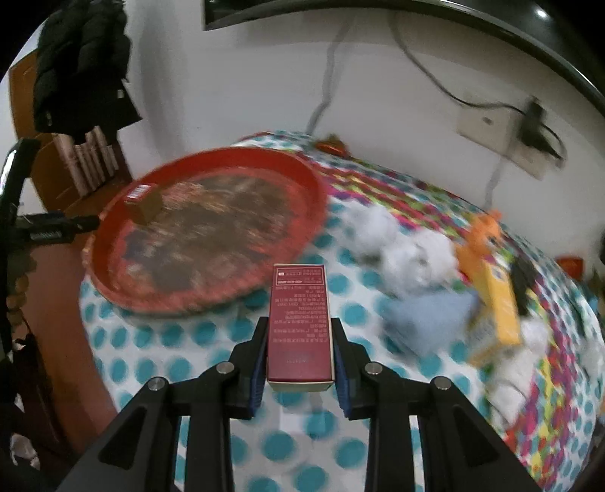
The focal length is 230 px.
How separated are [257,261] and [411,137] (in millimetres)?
339

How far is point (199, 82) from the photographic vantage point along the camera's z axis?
510 millimetres

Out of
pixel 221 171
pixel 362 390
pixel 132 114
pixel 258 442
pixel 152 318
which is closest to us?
pixel 362 390

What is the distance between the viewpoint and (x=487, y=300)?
0.501 feet

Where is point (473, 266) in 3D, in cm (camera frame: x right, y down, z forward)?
(20.2, 0.6, 21.2)

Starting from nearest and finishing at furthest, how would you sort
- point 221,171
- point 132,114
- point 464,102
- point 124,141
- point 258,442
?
point 258,442
point 464,102
point 221,171
point 132,114
point 124,141

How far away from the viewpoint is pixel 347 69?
0.308 metres

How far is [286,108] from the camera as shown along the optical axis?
1.438ft

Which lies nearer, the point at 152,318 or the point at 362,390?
the point at 362,390

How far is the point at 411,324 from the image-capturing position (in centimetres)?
14.3

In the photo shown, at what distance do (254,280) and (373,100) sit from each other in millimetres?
377

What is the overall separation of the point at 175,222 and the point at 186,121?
2.093 feet

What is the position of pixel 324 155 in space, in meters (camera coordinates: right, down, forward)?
(0.051, -0.208, 0.421)

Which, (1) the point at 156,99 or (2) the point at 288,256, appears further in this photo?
(1) the point at 156,99

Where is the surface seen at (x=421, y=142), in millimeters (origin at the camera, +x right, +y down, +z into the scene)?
(214, -207, 326)

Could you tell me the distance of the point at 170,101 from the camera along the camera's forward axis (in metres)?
0.637

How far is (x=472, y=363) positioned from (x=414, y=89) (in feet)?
1.293

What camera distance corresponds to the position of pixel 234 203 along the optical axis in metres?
0.312

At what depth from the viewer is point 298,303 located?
112mm

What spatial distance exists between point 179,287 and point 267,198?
0.173 meters

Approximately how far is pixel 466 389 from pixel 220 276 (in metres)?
0.259

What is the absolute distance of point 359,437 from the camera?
0.127 m

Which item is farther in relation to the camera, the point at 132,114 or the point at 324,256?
the point at 132,114
